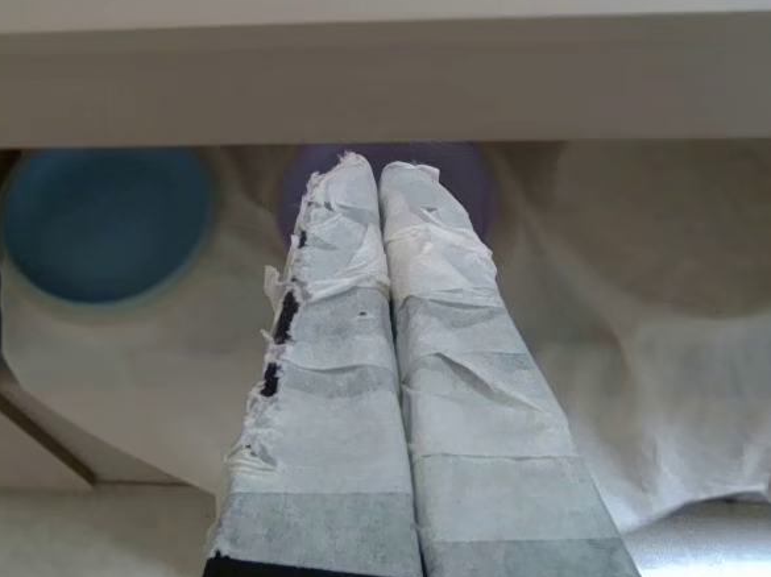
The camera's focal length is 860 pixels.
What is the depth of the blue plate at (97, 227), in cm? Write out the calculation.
Physical size ≈ 19.7 cm
Opposite edges: (1, 227), (210, 227)
Apparent size = 210 - 1 = 209 px
Distance from the camera = focal length × physical size / apparent size = 860 × 19.7 / 209 = 81.1 cm
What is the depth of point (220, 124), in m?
0.437
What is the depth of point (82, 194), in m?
0.842
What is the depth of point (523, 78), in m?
0.386
